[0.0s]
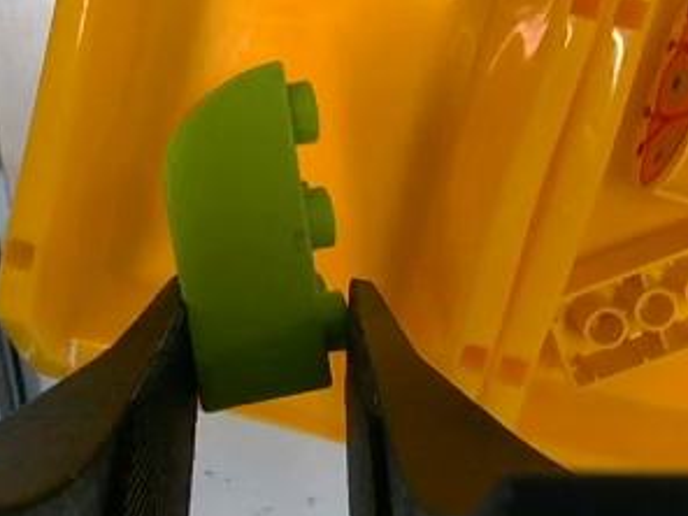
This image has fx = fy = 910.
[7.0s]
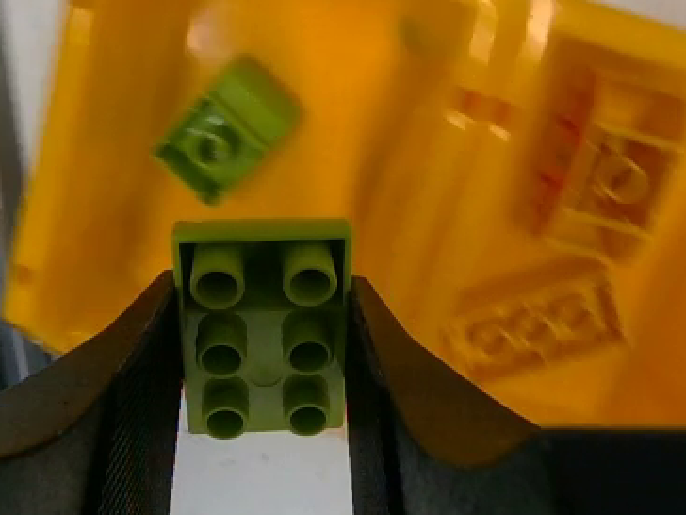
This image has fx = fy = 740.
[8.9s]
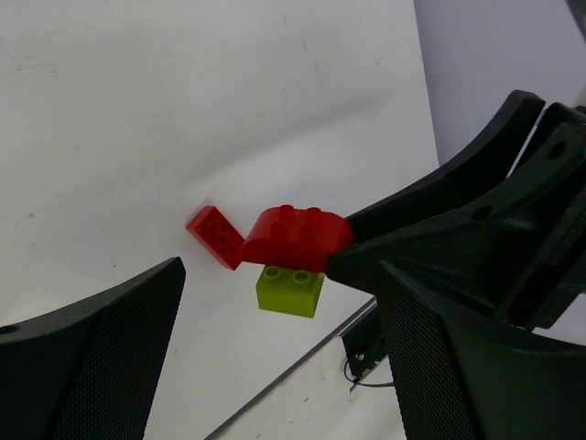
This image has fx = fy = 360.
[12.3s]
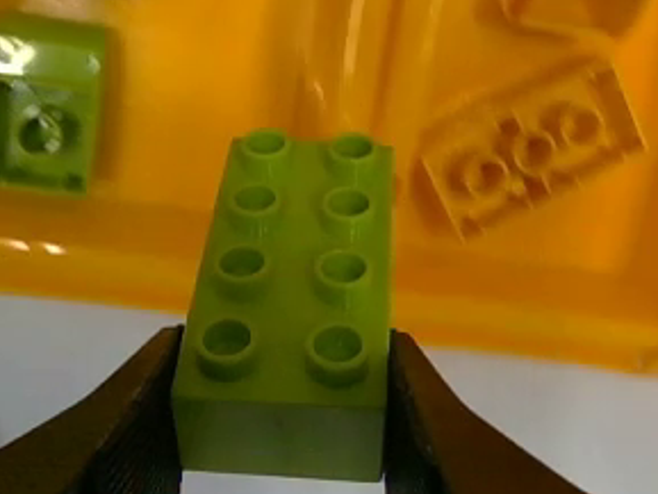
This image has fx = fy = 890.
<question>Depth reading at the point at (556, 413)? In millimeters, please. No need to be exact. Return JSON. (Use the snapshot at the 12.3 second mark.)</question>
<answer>{"result_mm": 315}</answer>
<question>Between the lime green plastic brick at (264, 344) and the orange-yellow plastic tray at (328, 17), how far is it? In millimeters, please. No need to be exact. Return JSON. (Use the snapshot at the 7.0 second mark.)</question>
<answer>{"result_mm": 163}</answer>
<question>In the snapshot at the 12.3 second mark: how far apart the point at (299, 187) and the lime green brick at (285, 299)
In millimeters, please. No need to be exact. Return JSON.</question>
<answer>{"result_mm": 28}</answer>
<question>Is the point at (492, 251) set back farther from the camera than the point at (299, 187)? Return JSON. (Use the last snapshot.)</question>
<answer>{"result": true}</answer>
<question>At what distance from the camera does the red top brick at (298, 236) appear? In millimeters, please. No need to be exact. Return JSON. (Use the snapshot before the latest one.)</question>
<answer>{"result_mm": 190}</answer>
